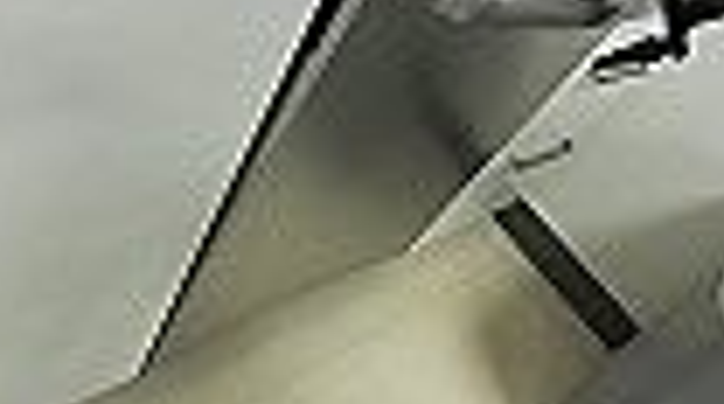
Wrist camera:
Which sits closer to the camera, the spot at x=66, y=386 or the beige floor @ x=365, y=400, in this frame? The spot at x=66, y=386
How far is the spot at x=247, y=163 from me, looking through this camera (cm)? 63.5 cm
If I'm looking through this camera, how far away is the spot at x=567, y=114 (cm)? 125.7 cm
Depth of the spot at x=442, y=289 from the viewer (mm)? 1478 mm
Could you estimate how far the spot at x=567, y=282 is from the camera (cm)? 167.3 cm
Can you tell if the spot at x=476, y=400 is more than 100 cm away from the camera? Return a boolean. True
